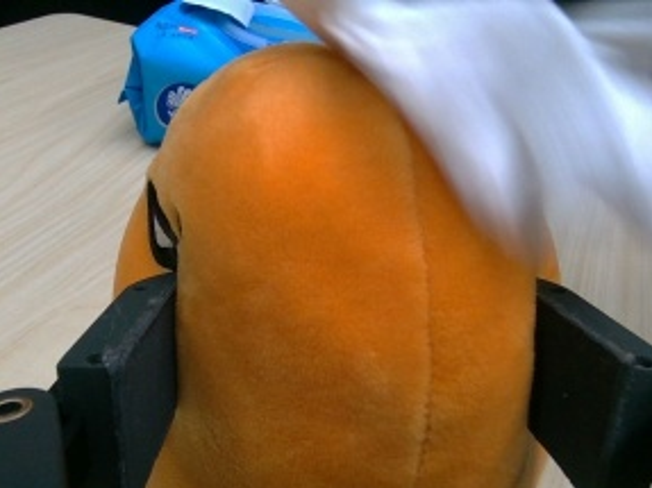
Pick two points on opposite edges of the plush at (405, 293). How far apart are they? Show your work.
Actual span ≈ 5.9 cm
Edges: (178, 293), (535, 293)
Apparent span = 535 - 178 = 357 px
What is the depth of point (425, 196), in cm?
7.1
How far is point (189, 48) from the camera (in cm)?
28.8
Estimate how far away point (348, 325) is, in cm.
6.9
